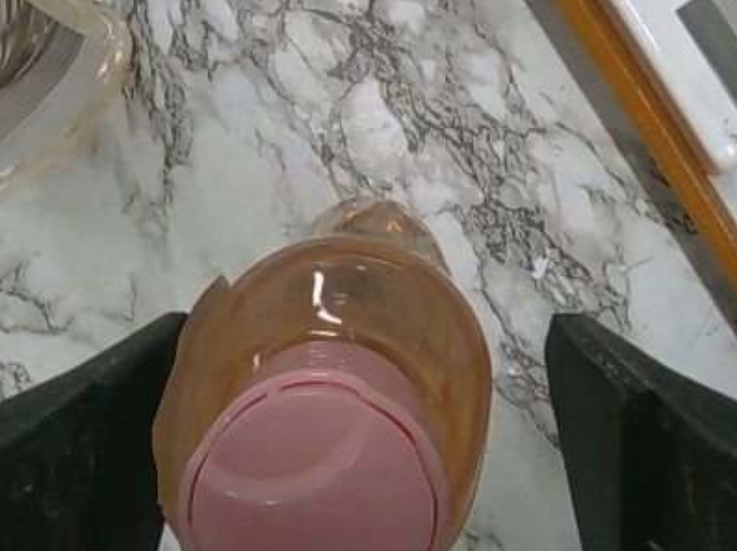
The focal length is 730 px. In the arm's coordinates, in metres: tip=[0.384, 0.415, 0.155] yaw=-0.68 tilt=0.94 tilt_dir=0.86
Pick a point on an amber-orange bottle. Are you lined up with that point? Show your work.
Amber-orange bottle: pixel (336, 399)
Going straight down, the gripper lands at: (371, 324)
Error right in the image ~ -0.005 m
Error up in the image ~ -0.004 m
Image right, in the arm's axes = (cos(yaw), sin(yaw)) = (cos(-0.68), sin(-0.68)) = (0.778, -0.629)
Image up, in the arm's axes = (-sin(yaw), cos(yaw)) = (0.629, 0.778)
Move = error right * image right + error up * image up = -0.005 * (0.778, -0.629) + (-0.004) * (0.629, 0.778) = (-0.006, 0.000) m
Target = tip + move = (0.384, 0.415) + (-0.006, 0.000) = (0.378, 0.415) m
Distance to move = sqrt((-0.006)**2 + 0.000**2) = 0.006 m
Lined up (within 0.02 m)? 0.006 < 0.02, so yes
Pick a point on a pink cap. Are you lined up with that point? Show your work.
Pink cap: pixel (307, 520)
Going straight down, the gripper lands at: (371, 324)
Error right in the image ~ -0.007 m
Error up in the image ~ -0.016 m
Image right, in the arm's axes = (cos(yaw), sin(yaw)) = (cos(-0.68), sin(-0.68)) = (0.778, -0.629)
Image up, in the arm's axes = (-sin(yaw), cos(yaw)) = (0.629, 0.778)
Move = error right * image right + error up * image up = -0.007 * (0.778, -0.629) + (-0.016) * (0.629, 0.778) = (-0.016, -0.008) m
Target = tip + move = (0.384, 0.415) + (-0.016, -0.008) = (0.368, 0.407) m
Distance to move = sqrt((-0.016)**2 + (-0.008)**2) = 0.018 m
Lined up (within 0.02 m)? 0.018 < 0.02, so yes
